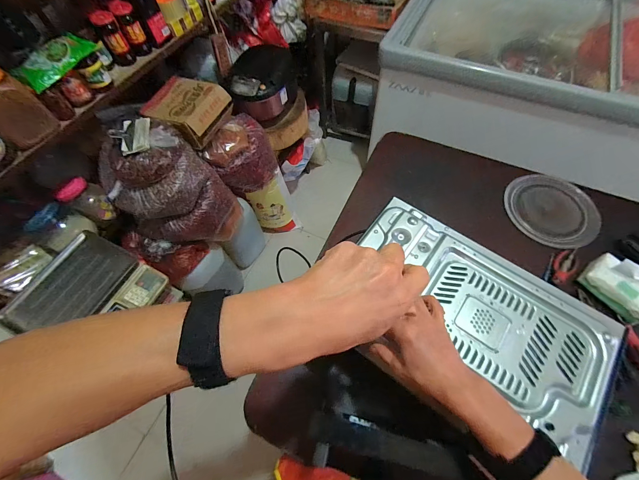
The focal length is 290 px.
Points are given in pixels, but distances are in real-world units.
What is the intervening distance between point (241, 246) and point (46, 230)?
0.684 metres

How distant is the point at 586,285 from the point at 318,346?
0.797 meters

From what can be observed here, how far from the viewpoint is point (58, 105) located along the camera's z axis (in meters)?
0.843

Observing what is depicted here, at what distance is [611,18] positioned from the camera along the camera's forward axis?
1.151 m

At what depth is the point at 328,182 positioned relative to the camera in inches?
76.67

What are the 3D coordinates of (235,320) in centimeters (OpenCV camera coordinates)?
(-5.7, 5.5, 19.8)

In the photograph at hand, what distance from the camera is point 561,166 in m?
1.199

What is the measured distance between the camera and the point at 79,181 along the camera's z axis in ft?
3.315

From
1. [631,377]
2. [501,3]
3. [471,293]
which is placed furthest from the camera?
[501,3]

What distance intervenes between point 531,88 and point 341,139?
3.598 ft

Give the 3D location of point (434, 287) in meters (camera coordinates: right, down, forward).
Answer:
(0.195, 0.080, 0.482)

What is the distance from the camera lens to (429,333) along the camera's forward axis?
382 millimetres

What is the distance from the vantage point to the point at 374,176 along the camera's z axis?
3.005 feet

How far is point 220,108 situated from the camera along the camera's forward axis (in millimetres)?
1076

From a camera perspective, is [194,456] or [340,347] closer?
[340,347]

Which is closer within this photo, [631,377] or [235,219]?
[631,377]

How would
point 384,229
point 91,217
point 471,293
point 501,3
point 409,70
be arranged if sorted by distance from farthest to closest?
point 501,3
point 409,70
point 91,217
point 384,229
point 471,293

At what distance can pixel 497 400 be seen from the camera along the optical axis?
0.327 meters

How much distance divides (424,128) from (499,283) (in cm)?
103.9

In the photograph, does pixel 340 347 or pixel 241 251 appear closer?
pixel 340 347

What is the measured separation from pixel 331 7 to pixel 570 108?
1113 mm

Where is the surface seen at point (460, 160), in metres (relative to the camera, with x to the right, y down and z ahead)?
(0.464, -0.263, 0.936)

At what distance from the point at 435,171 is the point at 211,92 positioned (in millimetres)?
836
